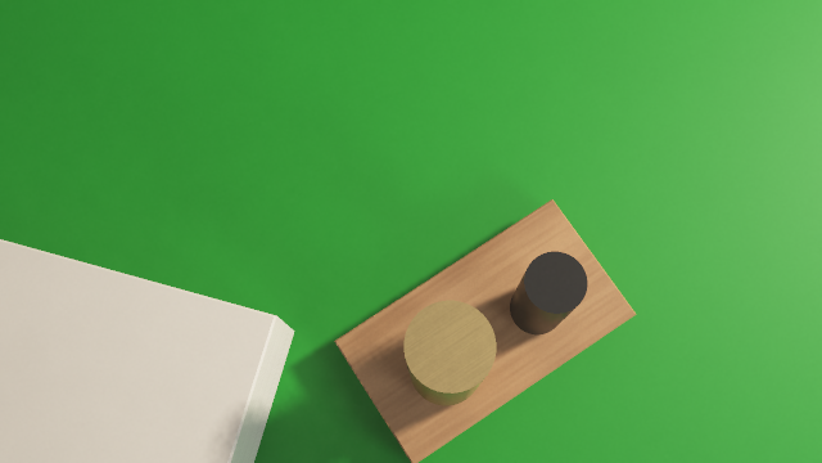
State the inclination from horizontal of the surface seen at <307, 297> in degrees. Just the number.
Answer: 0
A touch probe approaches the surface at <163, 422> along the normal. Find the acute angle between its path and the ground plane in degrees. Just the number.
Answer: 90
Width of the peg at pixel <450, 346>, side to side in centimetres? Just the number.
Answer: 2.6
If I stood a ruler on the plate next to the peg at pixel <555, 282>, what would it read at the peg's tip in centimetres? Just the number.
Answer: 5.1
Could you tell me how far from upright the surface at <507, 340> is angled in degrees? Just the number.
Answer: 90
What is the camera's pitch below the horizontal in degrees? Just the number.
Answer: 76
